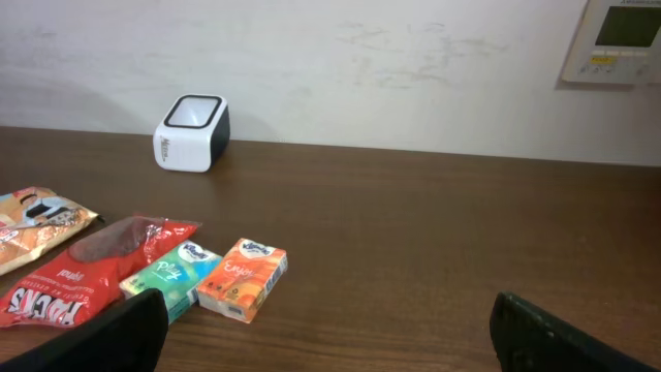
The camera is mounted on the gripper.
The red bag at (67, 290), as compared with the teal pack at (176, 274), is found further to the left in the image.
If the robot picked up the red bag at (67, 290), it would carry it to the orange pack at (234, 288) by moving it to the right in the frame.
